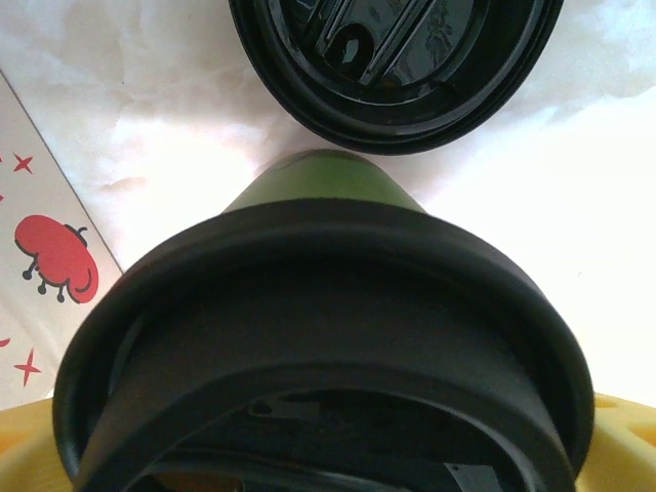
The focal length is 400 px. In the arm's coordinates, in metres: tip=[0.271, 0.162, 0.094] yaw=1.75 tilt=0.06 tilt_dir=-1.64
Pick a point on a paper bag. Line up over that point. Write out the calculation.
Paper bag: pixel (41, 246)
Where the gripper would land: (340, 246)
Offset right in the picture ≈ -0.105 m
Offset up in the picture ≈ 0.013 m
Picture right, in the arm's axes = (cos(yaw), sin(yaw)) = (cos(1.75), sin(1.75)) = (-0.178, 0.984)
Picture up, in the arm's axes = (-sin(yaw), cos(yaw)) = (-0.984, -0.178)
Move = offset right · picture right + offset up · picture up = -0.105 · (-0.178, 0.984) + 0.013 · (-0.984, -0.178) = (0.006, -0.106) m
New position = tip + move = (0.271, 0.162) + (0.006, -0.106) = (0.277, 0.056) m
Distance to move = √(0.006² + (-0.106)²) = 0.106 m
Lined up to begin with (within 0.02 m)? 0.106 ≥ 0.02, so no
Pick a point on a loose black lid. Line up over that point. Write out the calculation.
Loose black lid: pixel (394, 73)
Where the gripper would land: (340, 246)
Offset right in the picture ≈ 0.017 m
Offset up in the picture ≈ 0.068 m
Picture right, in the arm's axes = (cos(yaw), sin(yaw)) = (cos(1.75), sin(1.75)) = (-0.178, 0.984)
Picture up, in the arm's axes = (-sin(yaw), cos(yaw)) = (-0.984, -0.178)
Move = offset right · picture right + offset up · picture up = 0.017 · (-0.178, 0.984) + 0.068 · (-0.984, -0.178) = (-0.070, 0.005) m
New position = tip + move = (0.271, 0.162) + (-0.070, 0.005) = (0.201, 0.167) m
Distance to move = √((-0.070)² + 0.005²) = 0.070 m
Lined up to begin with (within 0.02 m)? 0.070 ≥ 0.02, so no
